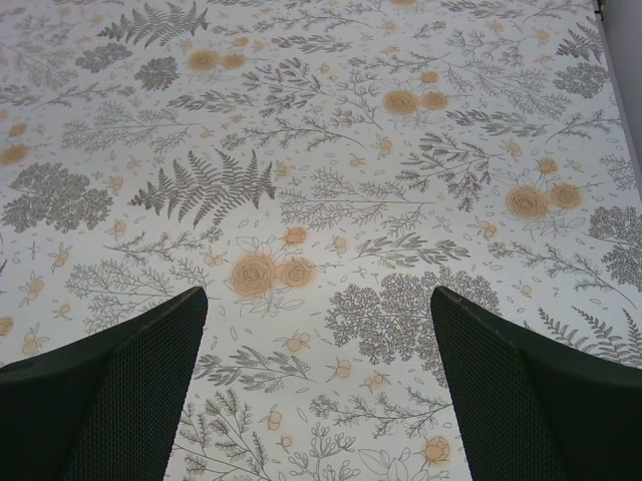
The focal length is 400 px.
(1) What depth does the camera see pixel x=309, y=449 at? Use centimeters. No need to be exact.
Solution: roughly 31 centimeters
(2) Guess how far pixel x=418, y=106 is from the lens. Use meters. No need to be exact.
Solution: roughly 0.45 meters
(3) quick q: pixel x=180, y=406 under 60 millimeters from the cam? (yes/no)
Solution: no
